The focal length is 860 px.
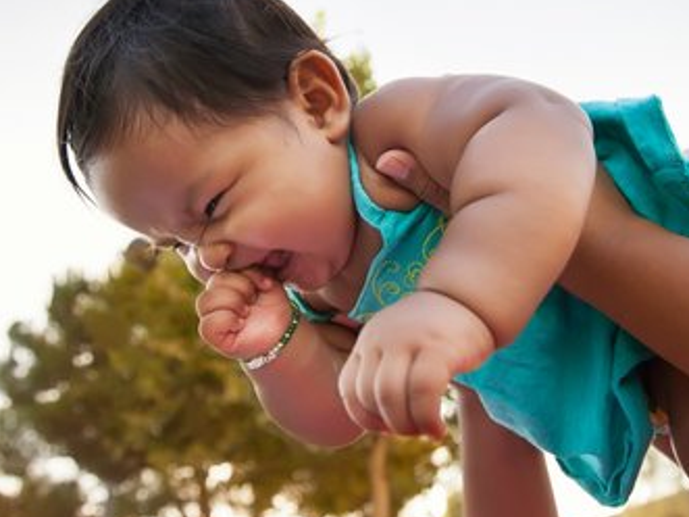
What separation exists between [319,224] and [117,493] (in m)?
19.8

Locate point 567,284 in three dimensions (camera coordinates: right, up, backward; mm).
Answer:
(330, -39, -1253)

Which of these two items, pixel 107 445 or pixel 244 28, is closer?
pixel 244 28

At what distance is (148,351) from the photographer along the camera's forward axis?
1678cm

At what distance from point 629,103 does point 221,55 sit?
705 millimetres

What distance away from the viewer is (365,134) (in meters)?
1.51

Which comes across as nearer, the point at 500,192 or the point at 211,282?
the point at 500,192

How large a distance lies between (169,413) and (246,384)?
136 inches

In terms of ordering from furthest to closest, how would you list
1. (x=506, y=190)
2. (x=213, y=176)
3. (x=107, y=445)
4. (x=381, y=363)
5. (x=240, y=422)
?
(x=107, y=445) → (x=240, y=422) → (x=213, y=176) → (x=506, y=190) → (x=381, y=363)

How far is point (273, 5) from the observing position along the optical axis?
1703mm

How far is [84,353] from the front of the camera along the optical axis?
2022cm

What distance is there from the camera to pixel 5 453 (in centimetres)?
2025

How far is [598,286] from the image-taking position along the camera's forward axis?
1.19 metres

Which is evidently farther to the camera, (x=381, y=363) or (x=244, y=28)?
(x=244, y=28)

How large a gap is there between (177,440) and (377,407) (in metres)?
16.4

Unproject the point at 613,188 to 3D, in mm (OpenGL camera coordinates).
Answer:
(411, 107, -1286)

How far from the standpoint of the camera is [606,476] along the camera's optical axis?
4.99ft

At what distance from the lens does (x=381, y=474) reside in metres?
13.2

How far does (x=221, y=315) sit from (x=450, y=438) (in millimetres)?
11882

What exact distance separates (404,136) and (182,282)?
12.5m

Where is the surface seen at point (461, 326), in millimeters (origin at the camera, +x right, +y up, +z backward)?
(123, -71, -900)

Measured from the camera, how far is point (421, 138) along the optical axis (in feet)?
4.44

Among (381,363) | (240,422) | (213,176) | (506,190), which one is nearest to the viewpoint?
(381,363)
